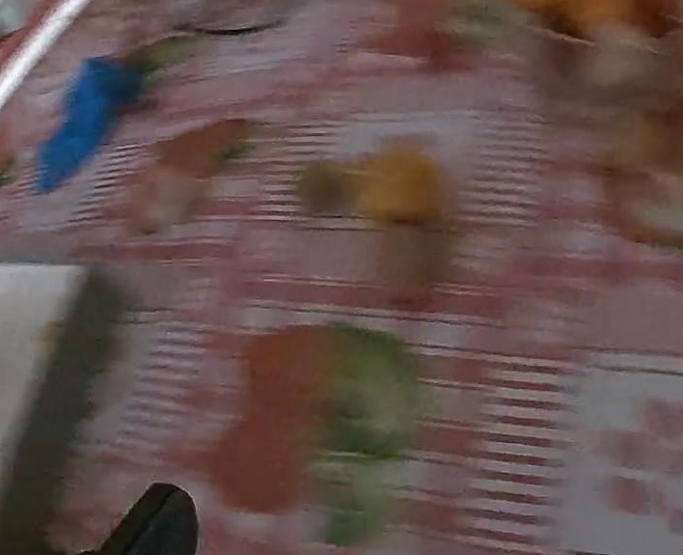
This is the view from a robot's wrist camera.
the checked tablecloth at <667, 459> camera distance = 15cm
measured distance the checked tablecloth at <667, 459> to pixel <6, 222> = 44cm
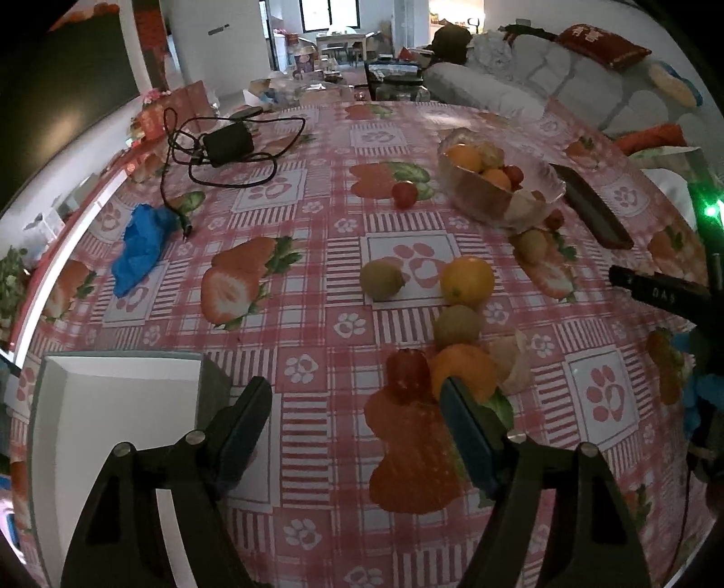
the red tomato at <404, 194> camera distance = 22cm
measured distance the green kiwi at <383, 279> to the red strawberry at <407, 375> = 6cm
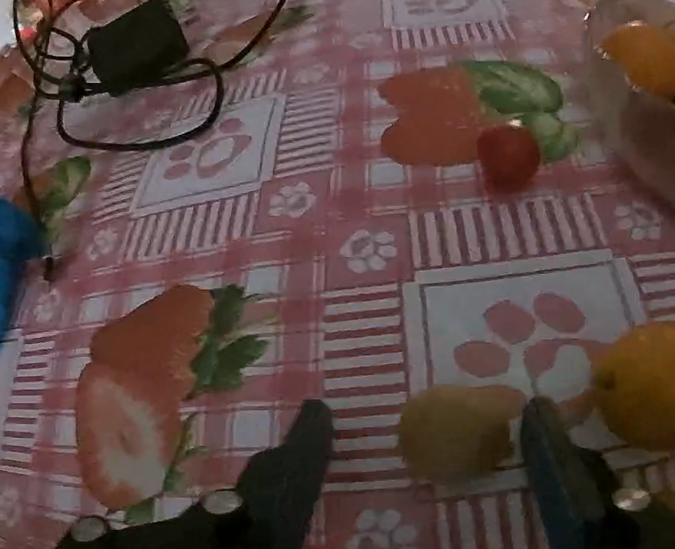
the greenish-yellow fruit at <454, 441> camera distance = 10cm
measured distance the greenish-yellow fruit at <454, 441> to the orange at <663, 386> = 5cm
